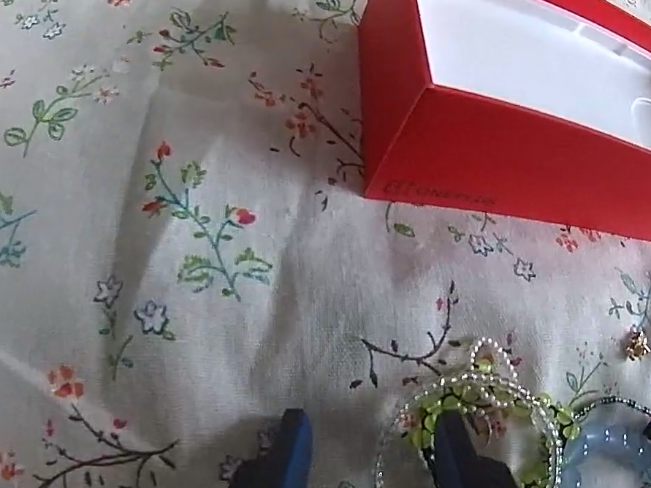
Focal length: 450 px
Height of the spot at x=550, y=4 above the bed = 4cm
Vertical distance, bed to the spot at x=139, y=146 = 0cm
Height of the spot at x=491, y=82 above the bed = 3cm
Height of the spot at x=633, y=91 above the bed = 4cm
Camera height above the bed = 12cm
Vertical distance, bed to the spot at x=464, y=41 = 3cm
